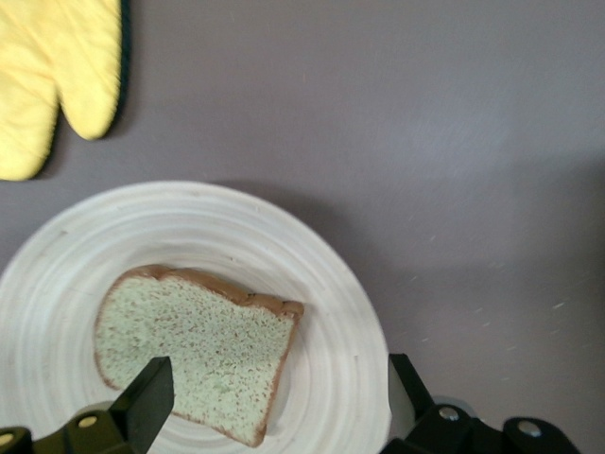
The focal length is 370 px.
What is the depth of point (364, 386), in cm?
25.6
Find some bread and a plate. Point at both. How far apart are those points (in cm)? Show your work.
Bread: at (199, 340), depth ≈ 27.0 cm
Plate: at (330, 284), depth ≈ 24.8 cm
Offset in the image plane ≈ 10.5 cm
Depth offset = 27.0 − 24.8 = 2.2 cm
Straight-line distance = √(offset in the image plane² + depth offset²) = √(10.5² + 2.2²) = 10.7 cm
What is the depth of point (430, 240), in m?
0.28
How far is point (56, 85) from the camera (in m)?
0.27
